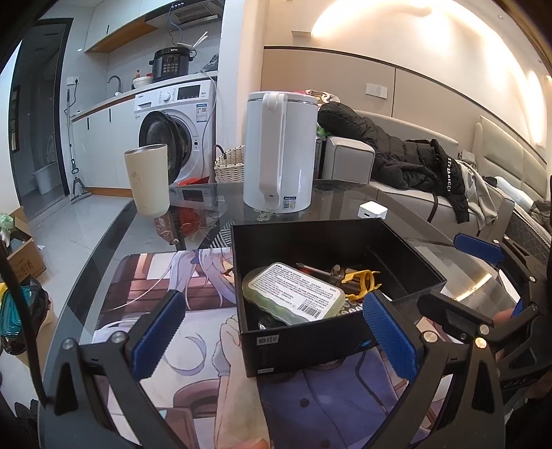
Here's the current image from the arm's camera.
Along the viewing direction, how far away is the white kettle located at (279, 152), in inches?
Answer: 11.6 in
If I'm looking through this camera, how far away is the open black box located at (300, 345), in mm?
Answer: 121 mm
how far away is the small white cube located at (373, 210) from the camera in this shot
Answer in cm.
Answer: 38.7 cm
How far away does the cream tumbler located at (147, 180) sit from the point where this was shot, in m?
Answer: 0.310 m
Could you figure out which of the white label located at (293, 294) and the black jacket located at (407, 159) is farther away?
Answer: the black jacket
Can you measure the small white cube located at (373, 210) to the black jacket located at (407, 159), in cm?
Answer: 87.6 cm
